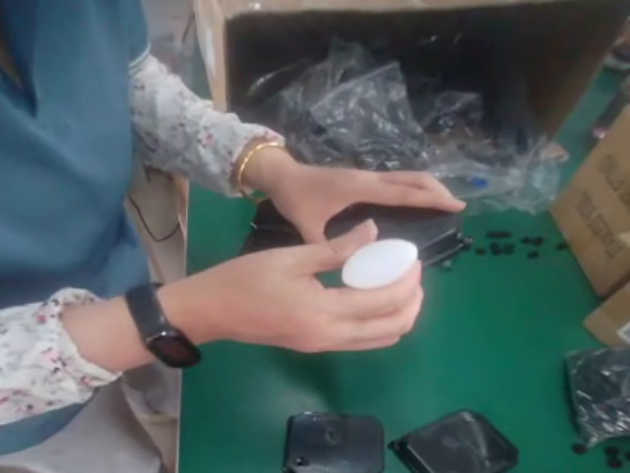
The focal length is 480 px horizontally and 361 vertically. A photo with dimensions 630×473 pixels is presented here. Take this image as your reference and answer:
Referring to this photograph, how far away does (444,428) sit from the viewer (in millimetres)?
417

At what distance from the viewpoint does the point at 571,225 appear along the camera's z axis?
72.9 centimetres

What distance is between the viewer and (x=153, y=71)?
0.48 m

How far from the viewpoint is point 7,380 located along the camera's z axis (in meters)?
0.21

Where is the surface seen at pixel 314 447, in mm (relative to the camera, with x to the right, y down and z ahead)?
(1, 252, 395)

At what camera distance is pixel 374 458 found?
0.39m

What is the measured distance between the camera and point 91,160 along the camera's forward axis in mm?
343

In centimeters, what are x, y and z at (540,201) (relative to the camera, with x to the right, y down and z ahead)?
(34.1, -6.2, 81.4)

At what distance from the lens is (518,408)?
19.09 inches

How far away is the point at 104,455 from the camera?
586 millimetres

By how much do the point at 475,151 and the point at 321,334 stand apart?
0.73 m

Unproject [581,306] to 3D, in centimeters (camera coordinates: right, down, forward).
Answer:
(33.6, 11.7, 62.6)

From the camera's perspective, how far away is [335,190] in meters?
0.41
